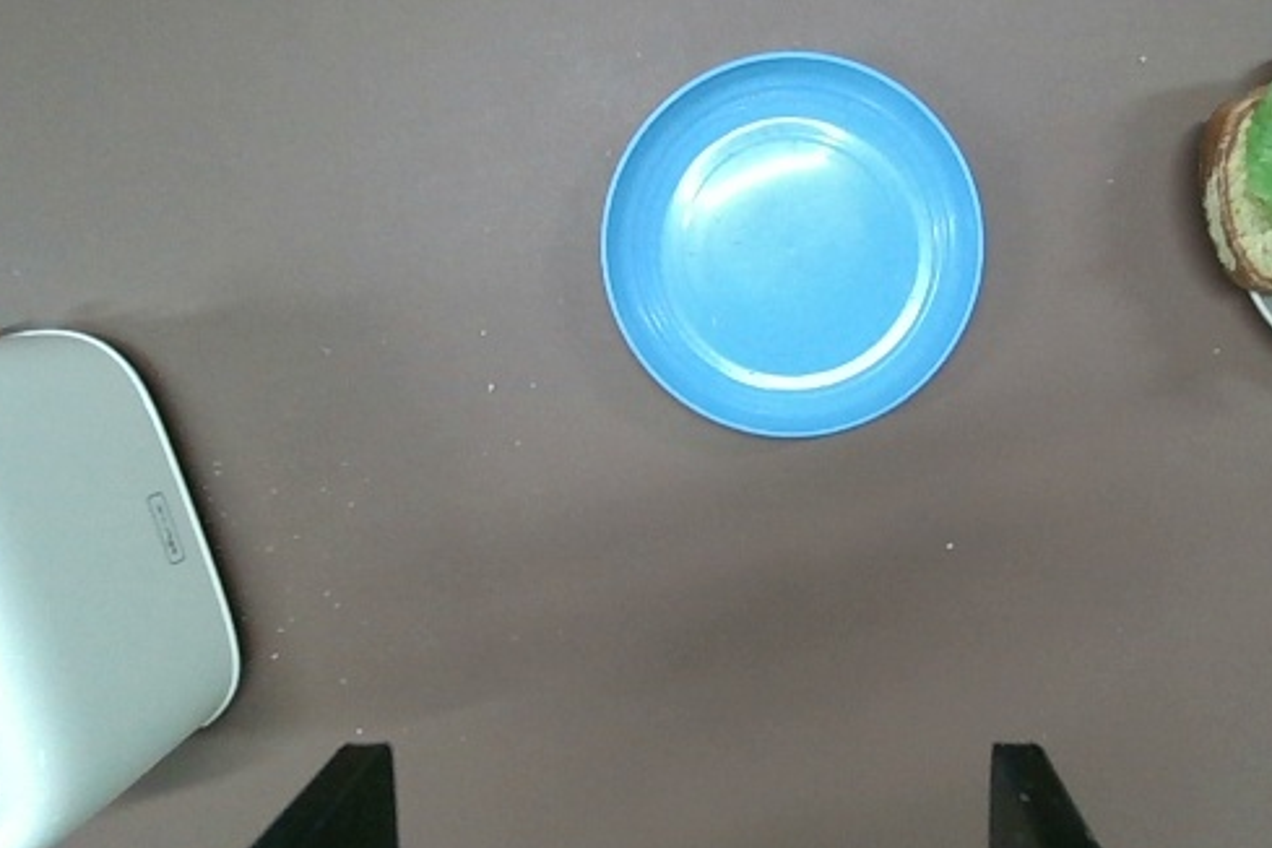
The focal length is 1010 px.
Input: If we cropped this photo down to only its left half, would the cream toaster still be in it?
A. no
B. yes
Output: B. yes
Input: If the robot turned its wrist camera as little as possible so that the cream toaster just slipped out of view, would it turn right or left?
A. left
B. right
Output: B. right
